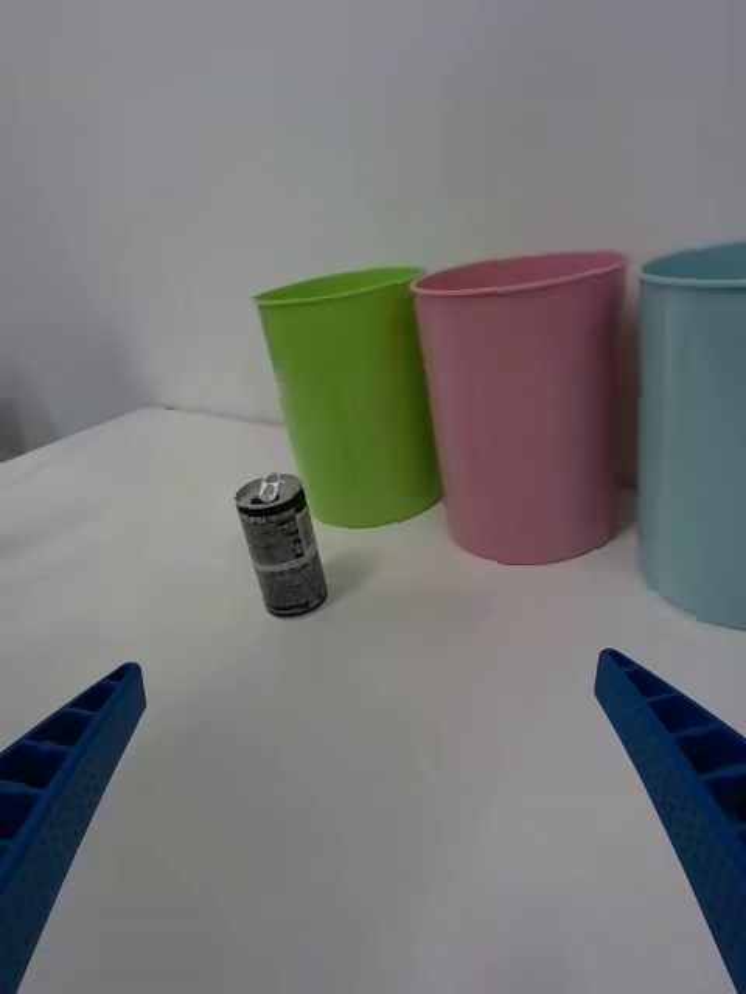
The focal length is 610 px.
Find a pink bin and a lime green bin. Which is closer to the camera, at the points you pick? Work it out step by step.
Pink bin: at (521, 381), depth ~ 42.9 cm
Lime green bin: at (350, 378), depth ~ 53.2 cm
Comparison: 42.9 < 53.2
Closer: pink bin
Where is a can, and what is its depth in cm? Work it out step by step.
Position in the image: (275, 519)
Edges: (263, 477), (303, 614)
Apparent span = sqrt((303 - 263)**2 + (614 - 477)**2) = 143 px
True span ~ 11.2 cm
Distance from the camera = focal length * true span / apparent span = 610 * 11.2 / 143 = 47.8 cm
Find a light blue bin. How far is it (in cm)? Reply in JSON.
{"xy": [692, 322], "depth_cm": 33.6}
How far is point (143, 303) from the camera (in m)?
0.965
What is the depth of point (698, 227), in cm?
46.6
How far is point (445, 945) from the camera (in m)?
0.256
